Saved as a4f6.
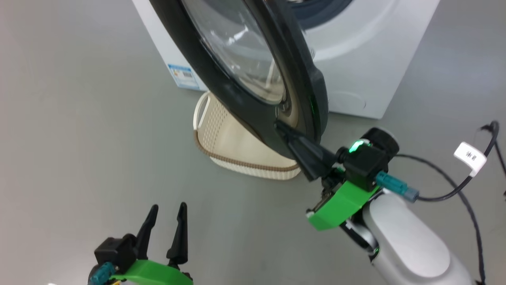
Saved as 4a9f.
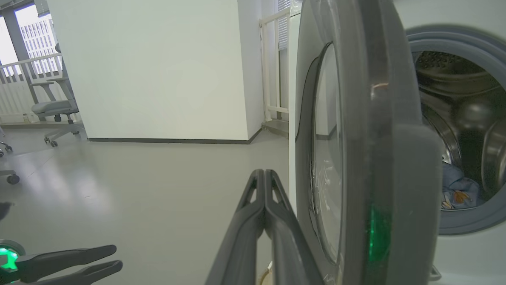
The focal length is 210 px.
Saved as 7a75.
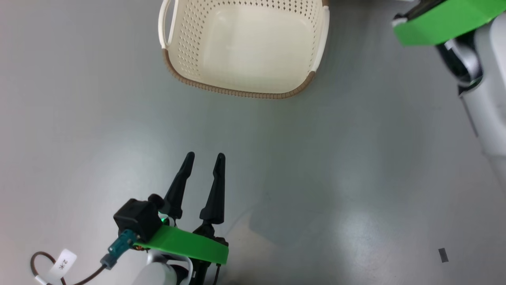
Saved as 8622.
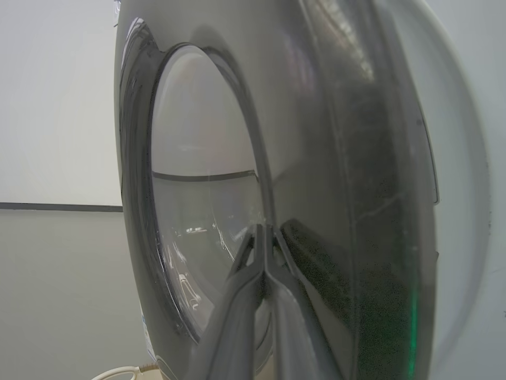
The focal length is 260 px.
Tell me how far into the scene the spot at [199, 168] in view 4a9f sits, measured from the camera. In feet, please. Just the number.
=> 4.3
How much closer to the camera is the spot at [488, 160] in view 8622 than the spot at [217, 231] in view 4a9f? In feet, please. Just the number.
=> 2.2
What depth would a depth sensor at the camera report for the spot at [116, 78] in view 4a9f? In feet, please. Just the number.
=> 5.6
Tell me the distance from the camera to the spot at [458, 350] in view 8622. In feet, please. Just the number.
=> 0.4
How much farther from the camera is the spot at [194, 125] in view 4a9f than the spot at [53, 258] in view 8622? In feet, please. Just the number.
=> 2.5
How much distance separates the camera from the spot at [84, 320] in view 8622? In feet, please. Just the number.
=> 2.2
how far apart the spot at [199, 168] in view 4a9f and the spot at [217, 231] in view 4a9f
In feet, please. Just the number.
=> 1.9
